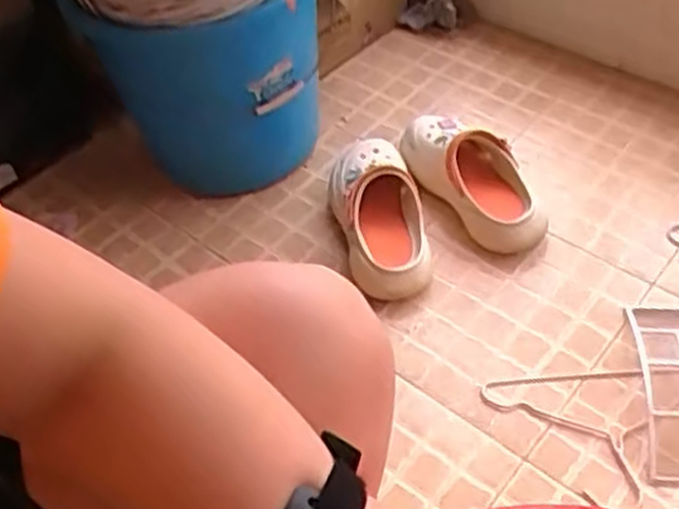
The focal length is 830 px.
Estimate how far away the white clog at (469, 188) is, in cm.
115.7
